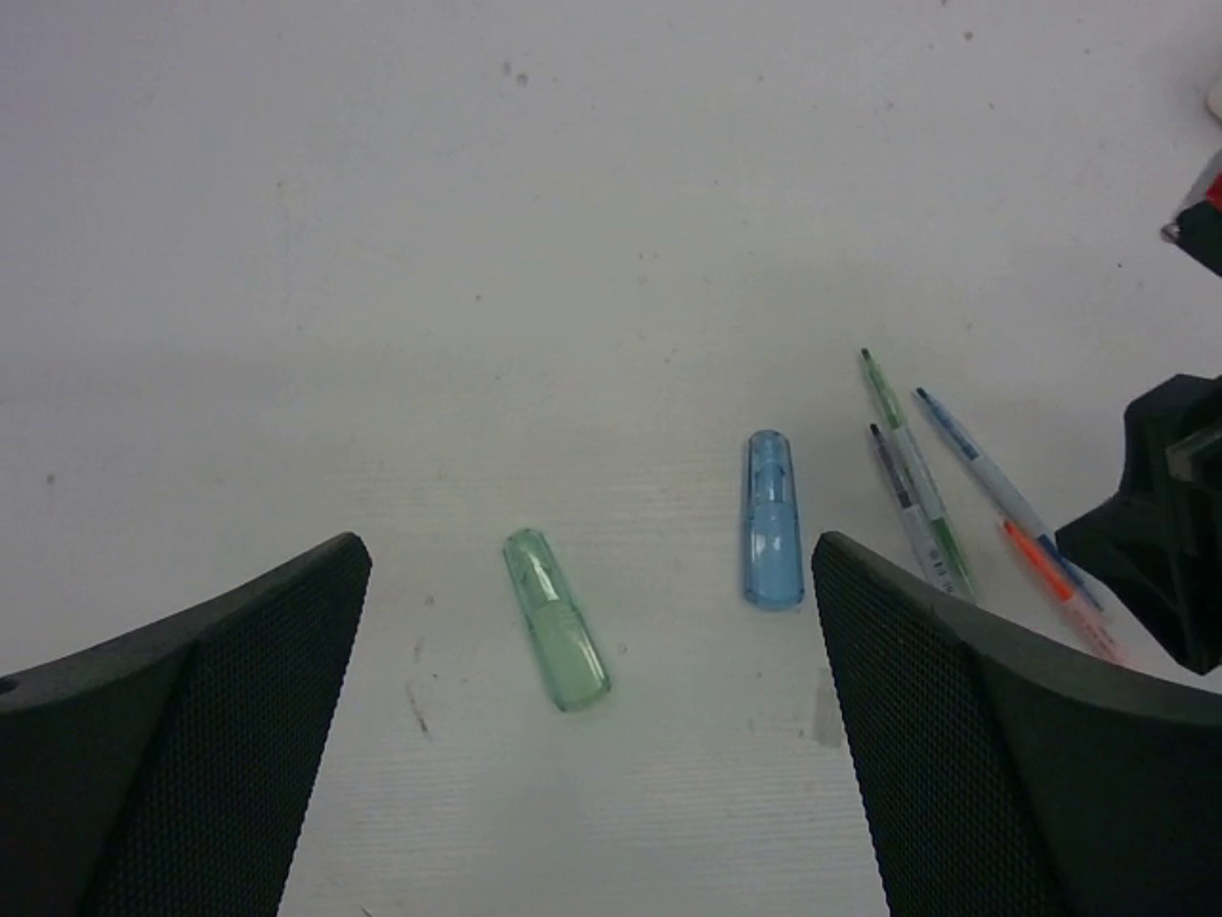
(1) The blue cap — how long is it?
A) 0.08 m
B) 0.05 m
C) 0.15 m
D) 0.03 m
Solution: A) 0.08 m
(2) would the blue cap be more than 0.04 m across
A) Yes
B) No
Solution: B) No
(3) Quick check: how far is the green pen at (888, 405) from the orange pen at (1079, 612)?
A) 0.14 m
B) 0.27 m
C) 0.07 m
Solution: A) 0.14 m
